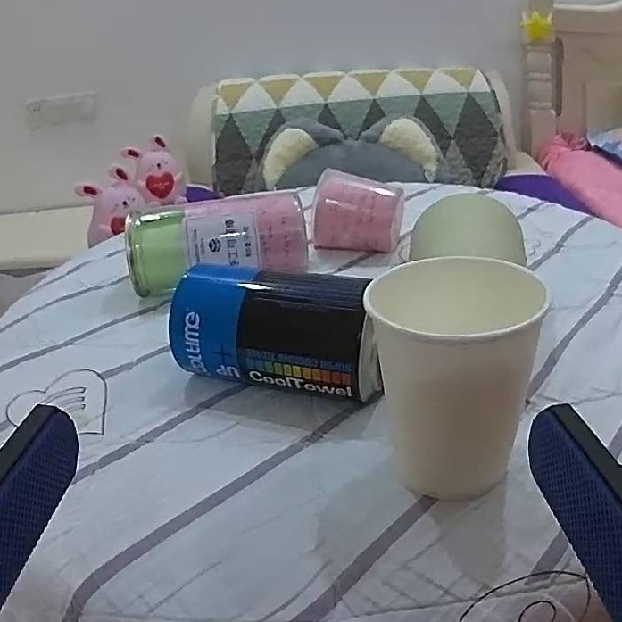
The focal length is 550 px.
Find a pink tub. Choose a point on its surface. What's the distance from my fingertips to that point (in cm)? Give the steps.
Where the fingertips would meet: at (298, 393), depth: about 13.1 cm
Pink tub: at (357, 211), depth: about 43.9 cm
Ahead = object depth - fingertip depth = 43.9 - 13.1 = 30.8 cm
Right of the fingertips: about 4.6 cm
Down from the fingertips: about -6.6 cm
Total distance = sqrt(ahead^2 + right^2 + down^2) = sqrt(30.8^2 + 4.6^2 + (-6.6)^2) = 31.8 cm
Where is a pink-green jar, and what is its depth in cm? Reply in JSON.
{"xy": [214, 240], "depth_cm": 38.9}
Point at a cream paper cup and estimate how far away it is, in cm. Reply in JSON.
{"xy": [457, 371], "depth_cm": 17.7}
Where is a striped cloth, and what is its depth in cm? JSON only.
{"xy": [223, 521], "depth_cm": 20.6}
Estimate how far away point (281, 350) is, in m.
0.266
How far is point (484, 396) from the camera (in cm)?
18.2
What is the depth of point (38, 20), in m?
1.336
